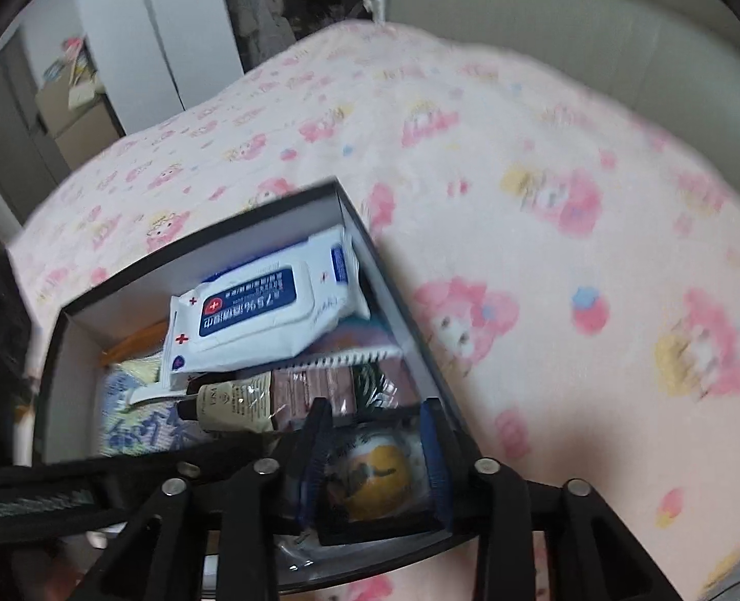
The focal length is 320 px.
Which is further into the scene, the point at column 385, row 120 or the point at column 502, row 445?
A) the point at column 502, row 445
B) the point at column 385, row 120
B
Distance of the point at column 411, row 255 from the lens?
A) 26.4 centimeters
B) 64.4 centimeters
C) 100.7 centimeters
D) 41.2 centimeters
A
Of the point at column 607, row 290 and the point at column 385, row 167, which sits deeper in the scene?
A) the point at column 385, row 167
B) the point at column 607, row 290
A
